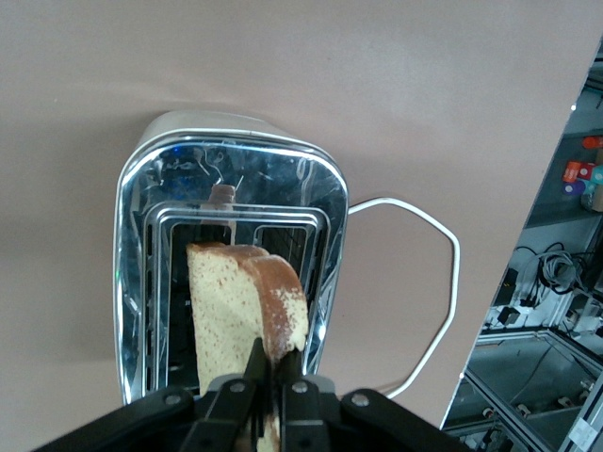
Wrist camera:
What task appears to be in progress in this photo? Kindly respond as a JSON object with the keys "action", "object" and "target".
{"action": "inserting or removing", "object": "bread", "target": "toaster slot"}
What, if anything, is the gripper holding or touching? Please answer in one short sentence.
The gripper is holding a piece of bread.
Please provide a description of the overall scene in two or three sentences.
A toaster with a shiny metallic top and a white body rests on a plain beige surface, with a white cord curving away to its right. A black gripper at the bottom of the view holds a piece of bread over the toaster. Beyond the edge of the surface, cables, a metal frame and several colourful objects are visible.
Is the toaster near <141, 283> more distant from the camera than 0.5 m?
No
Depth to the bread near <240, 315>, please. I need it in m. Tell me briefly.
Roughly 0.17 m from the viewpoint.
